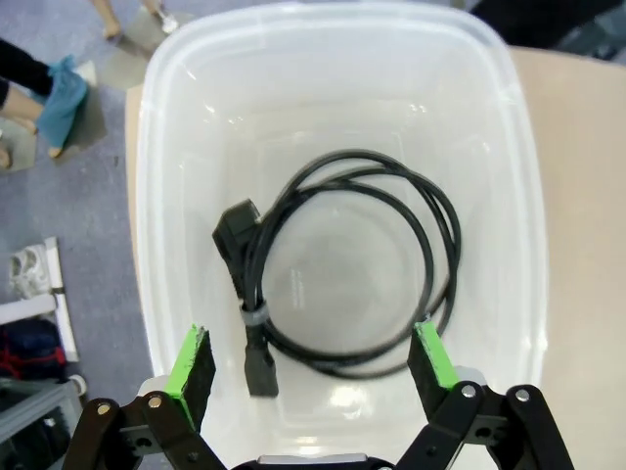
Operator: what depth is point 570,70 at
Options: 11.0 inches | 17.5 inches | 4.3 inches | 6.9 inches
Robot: 11.0 inches
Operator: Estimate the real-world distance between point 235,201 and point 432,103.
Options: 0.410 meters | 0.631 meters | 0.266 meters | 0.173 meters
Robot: 0.173 meters
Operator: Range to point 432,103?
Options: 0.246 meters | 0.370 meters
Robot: 0.246 meters
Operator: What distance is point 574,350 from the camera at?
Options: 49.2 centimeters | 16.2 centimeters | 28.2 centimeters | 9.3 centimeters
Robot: 28.2 centimeters
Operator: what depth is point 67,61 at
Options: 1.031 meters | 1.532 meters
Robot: 1.031 meters
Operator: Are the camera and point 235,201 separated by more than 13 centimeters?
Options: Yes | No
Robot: Yes
